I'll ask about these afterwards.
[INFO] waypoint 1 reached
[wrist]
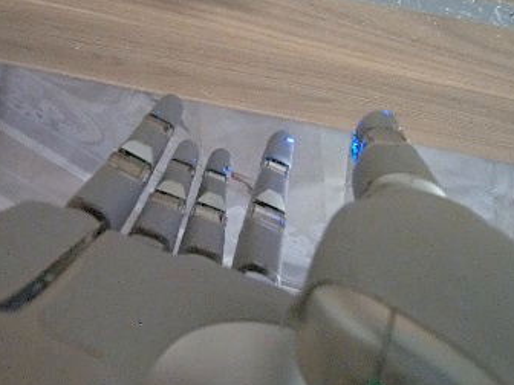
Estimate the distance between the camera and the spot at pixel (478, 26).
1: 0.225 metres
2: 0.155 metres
1
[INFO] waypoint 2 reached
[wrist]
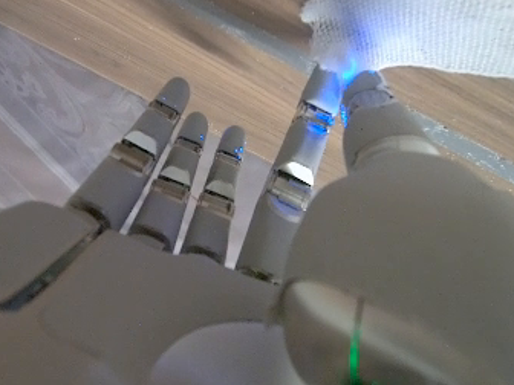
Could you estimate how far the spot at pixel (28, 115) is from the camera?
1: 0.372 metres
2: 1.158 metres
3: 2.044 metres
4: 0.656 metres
1
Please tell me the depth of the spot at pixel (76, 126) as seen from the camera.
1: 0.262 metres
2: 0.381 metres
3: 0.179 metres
2
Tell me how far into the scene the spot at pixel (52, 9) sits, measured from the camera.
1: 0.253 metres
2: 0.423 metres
1
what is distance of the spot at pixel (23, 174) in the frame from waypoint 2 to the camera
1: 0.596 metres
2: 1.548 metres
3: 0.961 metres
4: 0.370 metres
4
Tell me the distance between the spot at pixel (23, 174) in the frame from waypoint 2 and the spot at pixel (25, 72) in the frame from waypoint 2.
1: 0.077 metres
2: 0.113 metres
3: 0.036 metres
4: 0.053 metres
2
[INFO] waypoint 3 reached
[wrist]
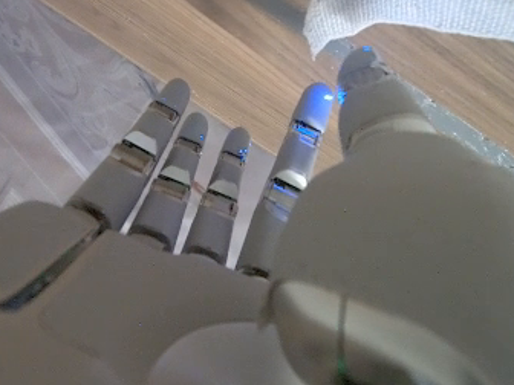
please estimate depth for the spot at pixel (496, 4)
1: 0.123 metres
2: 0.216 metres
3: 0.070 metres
1
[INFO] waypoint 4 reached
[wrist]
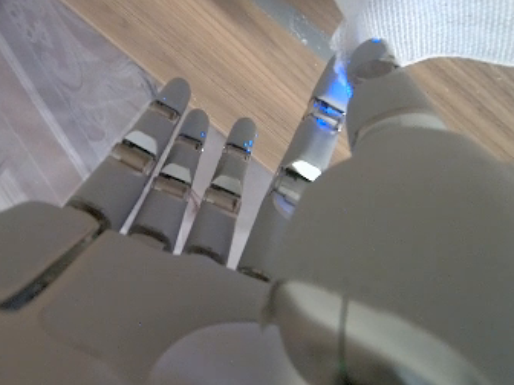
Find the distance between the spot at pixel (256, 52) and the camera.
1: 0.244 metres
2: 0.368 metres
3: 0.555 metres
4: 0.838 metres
1
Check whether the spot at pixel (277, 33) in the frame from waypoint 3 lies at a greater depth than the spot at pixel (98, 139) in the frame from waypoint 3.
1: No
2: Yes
1
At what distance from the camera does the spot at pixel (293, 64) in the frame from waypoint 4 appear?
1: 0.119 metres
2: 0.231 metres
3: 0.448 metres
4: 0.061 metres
2
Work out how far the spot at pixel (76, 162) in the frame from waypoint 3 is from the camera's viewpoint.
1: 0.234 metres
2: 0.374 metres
2
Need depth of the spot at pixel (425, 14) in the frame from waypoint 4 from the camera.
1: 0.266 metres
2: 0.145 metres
2
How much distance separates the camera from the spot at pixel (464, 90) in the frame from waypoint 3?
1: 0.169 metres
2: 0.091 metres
1
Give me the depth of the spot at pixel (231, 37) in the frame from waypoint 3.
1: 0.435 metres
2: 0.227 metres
2
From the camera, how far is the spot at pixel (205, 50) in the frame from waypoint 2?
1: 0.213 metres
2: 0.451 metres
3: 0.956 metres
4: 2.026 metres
1
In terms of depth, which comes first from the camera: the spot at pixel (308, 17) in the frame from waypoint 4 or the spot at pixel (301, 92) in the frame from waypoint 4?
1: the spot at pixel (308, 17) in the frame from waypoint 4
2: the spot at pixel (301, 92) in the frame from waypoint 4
1
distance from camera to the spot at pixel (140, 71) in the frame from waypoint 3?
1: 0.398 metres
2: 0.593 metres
1
